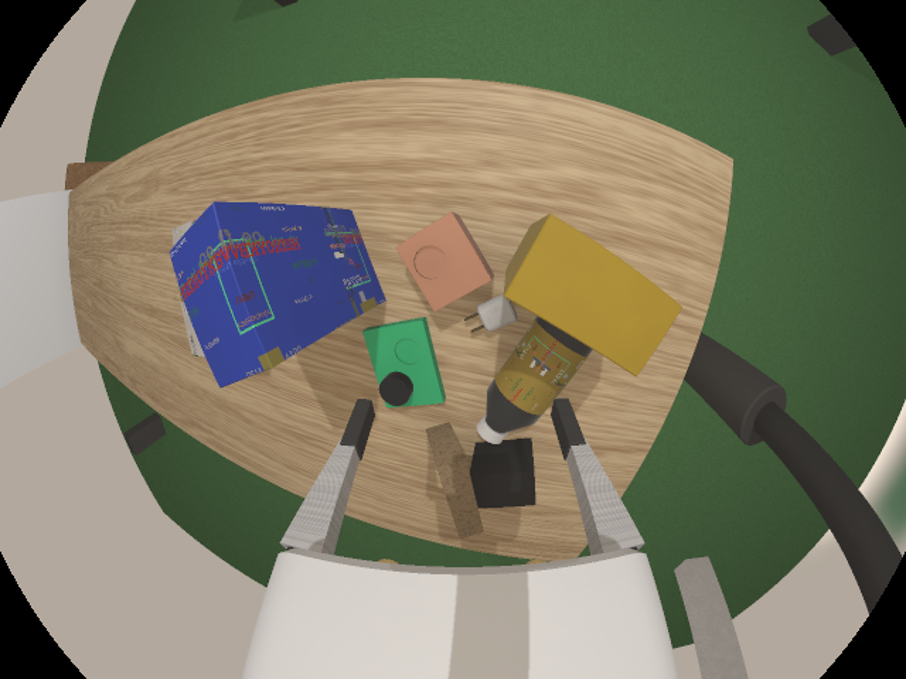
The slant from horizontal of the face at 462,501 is 23 deg.
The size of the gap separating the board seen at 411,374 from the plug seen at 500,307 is 38 mm.
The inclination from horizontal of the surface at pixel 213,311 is 0 deg.
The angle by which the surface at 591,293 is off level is 0 deg.
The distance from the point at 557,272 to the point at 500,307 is 127 mm.
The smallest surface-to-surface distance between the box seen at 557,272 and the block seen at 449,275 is 12 mm.
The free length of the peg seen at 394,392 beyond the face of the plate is 14 mm.
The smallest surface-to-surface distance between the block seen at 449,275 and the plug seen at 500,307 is 16 mm.
